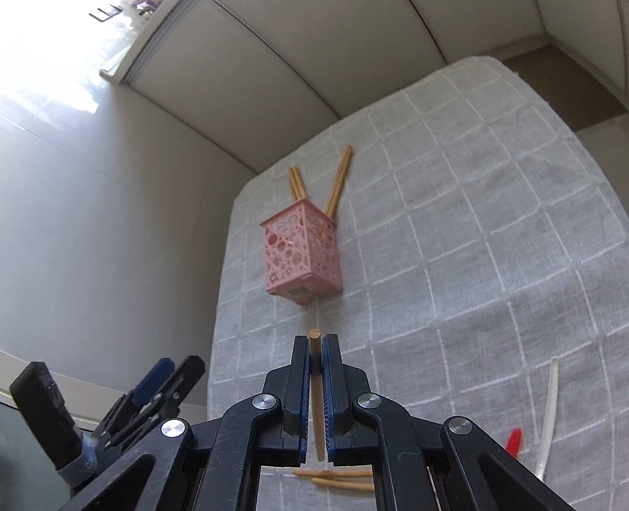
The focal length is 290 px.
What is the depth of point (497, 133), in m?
0.270
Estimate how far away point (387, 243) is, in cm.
32.4
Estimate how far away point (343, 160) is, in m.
0.412
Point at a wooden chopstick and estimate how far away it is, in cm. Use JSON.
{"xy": [333, 201], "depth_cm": 39.6}
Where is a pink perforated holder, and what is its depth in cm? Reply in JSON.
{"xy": [302, 267], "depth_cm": 30.7}
